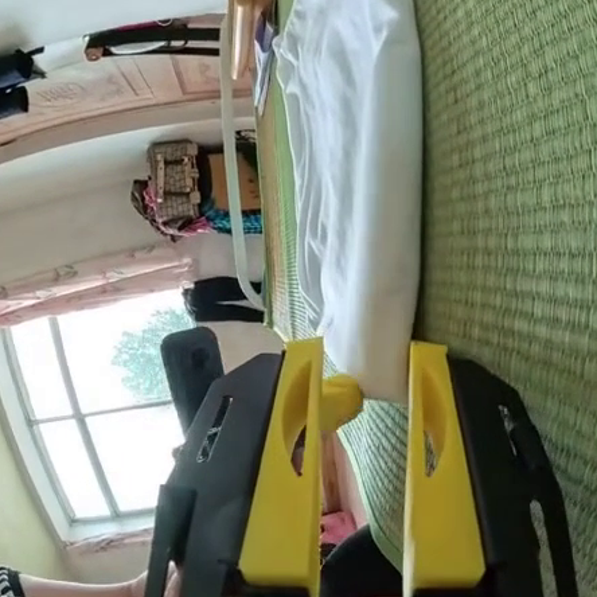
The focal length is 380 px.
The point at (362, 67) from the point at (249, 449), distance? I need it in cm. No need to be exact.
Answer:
24
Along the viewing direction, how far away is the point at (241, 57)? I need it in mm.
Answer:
776
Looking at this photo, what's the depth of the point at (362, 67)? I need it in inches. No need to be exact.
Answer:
9
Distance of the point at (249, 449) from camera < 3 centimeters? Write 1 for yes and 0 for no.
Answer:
0
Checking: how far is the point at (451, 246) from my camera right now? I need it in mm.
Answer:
165
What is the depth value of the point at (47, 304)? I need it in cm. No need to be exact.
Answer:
297
